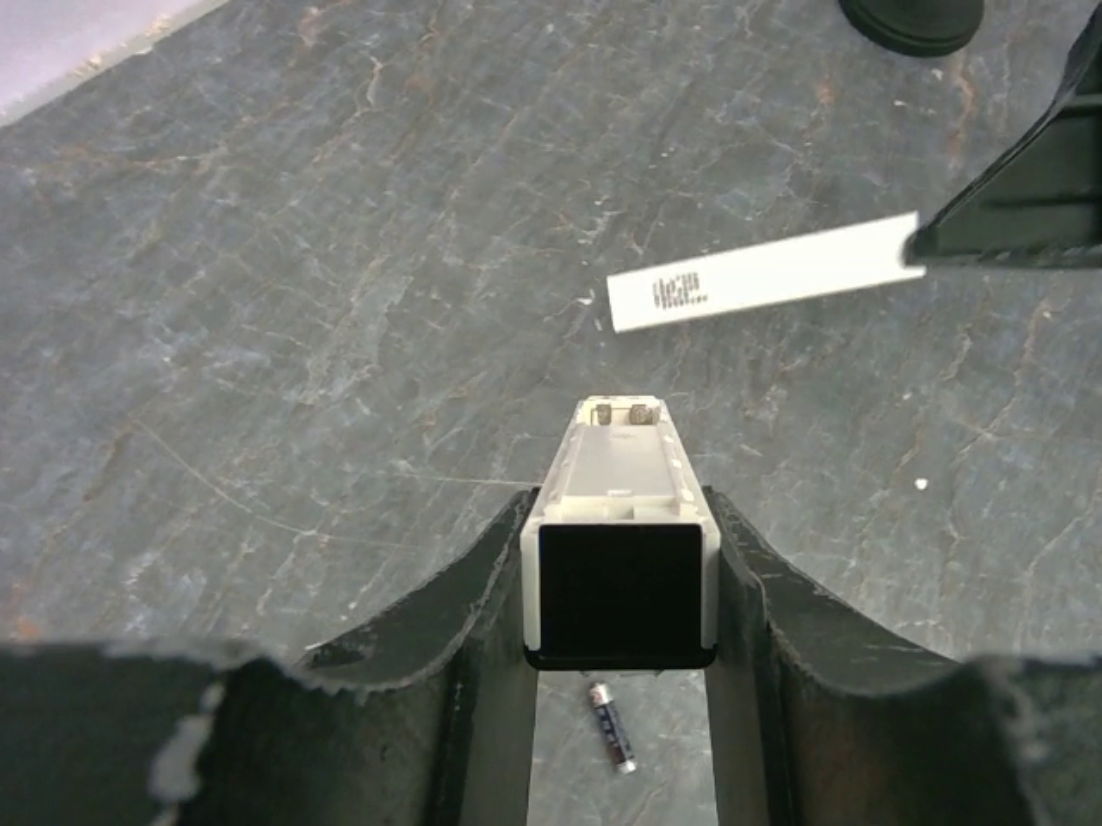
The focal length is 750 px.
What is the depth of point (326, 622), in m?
0.371
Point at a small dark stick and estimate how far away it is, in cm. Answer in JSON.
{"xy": [600, 696], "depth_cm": 37.0}
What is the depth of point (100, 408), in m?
0.395
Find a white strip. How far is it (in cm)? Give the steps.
Pixel: (844, 258)
Edge pixels: (759, 244), (772, 303)
Apparent size = sqrt((772 - 759)^2 + (303 - 244)^2) = 60 px
Real size ≈ 2.8 cm
Depth = focal length * real size / apparent size = 750 * 2.8 / 60 = 35.0 cm
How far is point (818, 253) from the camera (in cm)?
33.4
